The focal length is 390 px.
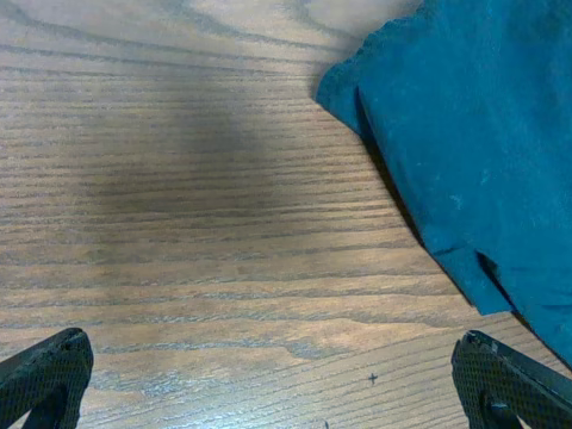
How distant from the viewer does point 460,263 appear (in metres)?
0.247

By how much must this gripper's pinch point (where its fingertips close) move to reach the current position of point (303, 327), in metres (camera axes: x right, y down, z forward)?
(0.013, 0.033, 0.133)

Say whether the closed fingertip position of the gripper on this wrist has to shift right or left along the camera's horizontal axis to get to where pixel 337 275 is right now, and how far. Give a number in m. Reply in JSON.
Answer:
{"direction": "right", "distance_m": 0.036}

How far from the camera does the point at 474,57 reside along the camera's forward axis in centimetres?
26.6

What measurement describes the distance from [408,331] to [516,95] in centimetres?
18.8

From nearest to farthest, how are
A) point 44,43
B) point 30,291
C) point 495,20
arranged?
1. point 30,291
2. point 44,43
3. point 495,20

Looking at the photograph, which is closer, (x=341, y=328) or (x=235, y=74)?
(x=341, y=328)

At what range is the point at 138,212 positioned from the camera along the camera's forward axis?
0.221 m

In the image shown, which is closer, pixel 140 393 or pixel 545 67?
pixel 140 393

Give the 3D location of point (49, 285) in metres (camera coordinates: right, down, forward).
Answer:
(-0.124, 0.037, 0.199)

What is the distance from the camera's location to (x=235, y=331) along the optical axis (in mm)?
218

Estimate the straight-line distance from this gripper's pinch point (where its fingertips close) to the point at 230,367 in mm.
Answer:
130

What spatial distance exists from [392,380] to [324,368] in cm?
4.4

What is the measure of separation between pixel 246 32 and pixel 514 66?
201 mm

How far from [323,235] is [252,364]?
8.9 cm

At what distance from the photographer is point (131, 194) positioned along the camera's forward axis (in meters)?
0.223

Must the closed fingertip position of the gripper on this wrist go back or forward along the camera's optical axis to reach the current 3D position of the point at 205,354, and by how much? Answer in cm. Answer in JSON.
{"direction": "forward", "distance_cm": 11.5}

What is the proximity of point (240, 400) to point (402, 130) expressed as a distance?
0.597ft

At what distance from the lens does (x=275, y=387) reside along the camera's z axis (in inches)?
8.47

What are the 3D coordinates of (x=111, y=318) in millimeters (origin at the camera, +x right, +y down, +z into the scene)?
(-93, 55, 203)

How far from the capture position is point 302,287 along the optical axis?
0.770 feet

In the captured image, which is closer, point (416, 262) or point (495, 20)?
point (416, 262)

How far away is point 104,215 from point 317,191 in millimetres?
130

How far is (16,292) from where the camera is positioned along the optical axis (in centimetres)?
19.4

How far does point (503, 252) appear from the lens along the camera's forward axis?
0.789ft

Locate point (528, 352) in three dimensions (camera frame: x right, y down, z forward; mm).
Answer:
(165, 94, 265)

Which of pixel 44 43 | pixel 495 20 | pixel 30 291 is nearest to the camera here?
pixel 30 291
